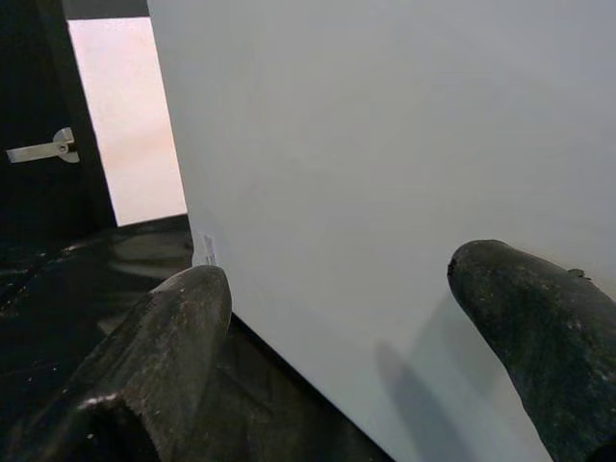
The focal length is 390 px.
the surface at (328, 212) z distance from camera = 194 mm.
the surface at (58, 153) z distance from camera = 662 mm.
which farther the surface at (46, 64) vs the surface at (371, 379) = The surface at (46, 64).
the surface at (477, 230) distance from viewpoint = 123 mm.
farther item, the surface at (200, 222) vs the surface at (557, 357) = The surface at (200, 222).
